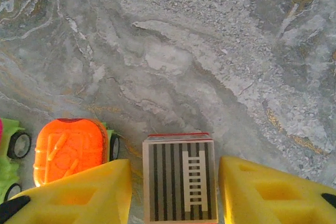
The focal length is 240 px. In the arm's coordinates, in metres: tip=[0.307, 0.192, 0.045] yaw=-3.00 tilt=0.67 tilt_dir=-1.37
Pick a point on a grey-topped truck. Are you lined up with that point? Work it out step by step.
Grey-topped truck: at (179, 186)
Going straight down, the gripper lands at: (175, 169)
Offset right in the picture ≈ 0.002 m
Offset up in the picture ≈ -0.004 m
Picture right, in the arm's axes = (cos(yaw), sin(yaw)) = (cos(-3.00), sin(-3.00)) = (-0.990, -0.141)
Picture up, in the arm's axes = (-sin(yaw), cos(yaw)) = (0.141, -0.990)
Move = offset right × picture right + offset up × picture up = 0.002 × (-0.990, -0.141) + (-0.004) × (0.141, -0.990) = (-0.003, 0.004) m
Goal = tip + move = (0.307, 0.192) + (-0.003, 0.004) = (0.304, 0.196) m
Length of the move = √((-0.003)² + 0.004²) = 0.005 m
Lined up (within 0.02 m)? 0.005 < 0.02, so yes
